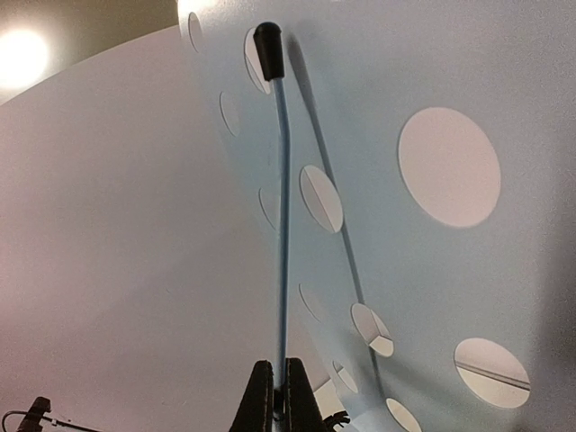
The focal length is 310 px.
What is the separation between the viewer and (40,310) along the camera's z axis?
467mm

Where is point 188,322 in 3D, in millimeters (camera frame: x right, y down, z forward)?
(-194, 221, 601)

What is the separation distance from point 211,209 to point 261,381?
0.57 meters

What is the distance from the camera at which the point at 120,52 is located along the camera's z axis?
1.764 feet

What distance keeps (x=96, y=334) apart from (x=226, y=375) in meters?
0.30

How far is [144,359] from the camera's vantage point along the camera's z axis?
0.56m

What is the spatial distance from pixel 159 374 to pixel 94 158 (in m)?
0.47

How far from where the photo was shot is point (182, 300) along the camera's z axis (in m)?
0.60

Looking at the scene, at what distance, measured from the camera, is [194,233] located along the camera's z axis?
612mm

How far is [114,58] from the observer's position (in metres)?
0.53

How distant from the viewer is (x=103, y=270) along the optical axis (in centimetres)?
52.9

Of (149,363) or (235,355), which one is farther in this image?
(235,355)

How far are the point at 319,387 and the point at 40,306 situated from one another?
2.256 ft

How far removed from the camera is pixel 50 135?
48.0 cm

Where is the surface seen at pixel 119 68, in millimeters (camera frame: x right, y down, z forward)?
(-341, -311, 539)

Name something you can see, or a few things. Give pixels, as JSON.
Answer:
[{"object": "perforated desk", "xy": [432, 270]}]

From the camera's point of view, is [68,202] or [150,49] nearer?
[68,202]
